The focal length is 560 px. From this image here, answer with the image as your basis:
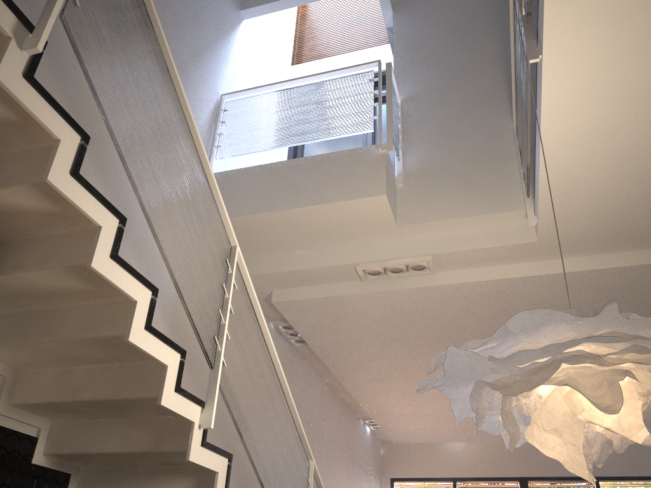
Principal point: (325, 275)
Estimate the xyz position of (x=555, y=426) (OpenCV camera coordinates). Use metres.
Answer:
(0.74, 0.49, 1.82)

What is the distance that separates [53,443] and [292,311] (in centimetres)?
280

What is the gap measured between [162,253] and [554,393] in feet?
5.35

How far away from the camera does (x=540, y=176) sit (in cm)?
370

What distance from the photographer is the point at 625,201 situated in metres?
3.89

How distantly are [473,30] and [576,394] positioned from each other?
4.60m

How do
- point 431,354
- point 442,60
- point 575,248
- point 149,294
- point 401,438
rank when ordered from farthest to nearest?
point 401,438 > point 431,354 > point 442,60 > point 575,248 > point 149,294

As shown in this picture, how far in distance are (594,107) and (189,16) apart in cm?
348

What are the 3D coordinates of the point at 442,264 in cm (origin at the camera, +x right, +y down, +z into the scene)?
(98, -9, 475)

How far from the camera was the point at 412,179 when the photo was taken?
481 centimetres

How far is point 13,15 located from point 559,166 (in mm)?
3083

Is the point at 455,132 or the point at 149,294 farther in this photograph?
the point at 455,132

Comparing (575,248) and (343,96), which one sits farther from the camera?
(343,96)

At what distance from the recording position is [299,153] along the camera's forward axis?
6729mm

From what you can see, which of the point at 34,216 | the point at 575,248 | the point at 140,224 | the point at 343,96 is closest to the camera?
the point at 34,216

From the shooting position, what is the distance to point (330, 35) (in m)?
7.65

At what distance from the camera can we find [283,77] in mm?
7231

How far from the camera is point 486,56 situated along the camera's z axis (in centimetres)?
524

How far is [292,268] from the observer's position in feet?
16.3

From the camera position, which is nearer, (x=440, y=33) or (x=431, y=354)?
(x=440, y=33)

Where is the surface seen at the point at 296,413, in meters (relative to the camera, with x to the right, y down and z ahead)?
(-0.19, 0.90, 3.68)

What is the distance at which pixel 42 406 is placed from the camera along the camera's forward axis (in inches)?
105

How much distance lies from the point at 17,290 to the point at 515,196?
139 inches
